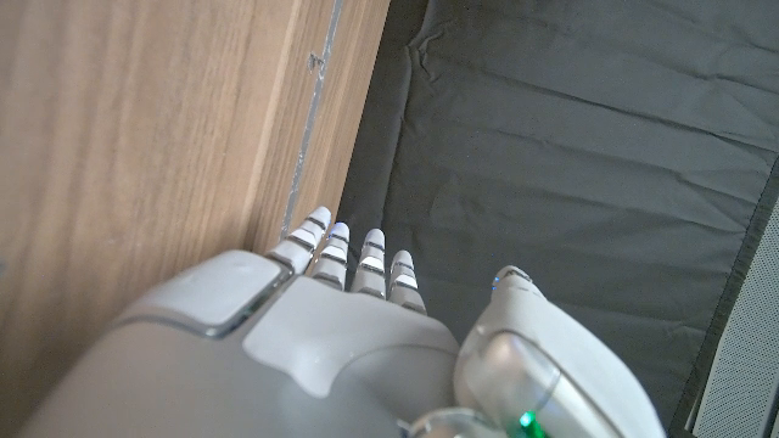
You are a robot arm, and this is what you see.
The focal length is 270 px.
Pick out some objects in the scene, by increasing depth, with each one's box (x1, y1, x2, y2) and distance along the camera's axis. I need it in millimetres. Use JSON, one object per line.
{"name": "wooden cabinet", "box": [0, 0, 388, 436], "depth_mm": 105}
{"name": "dark grey fabric sheet", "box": [338, 0, 779, 425], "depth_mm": 545}

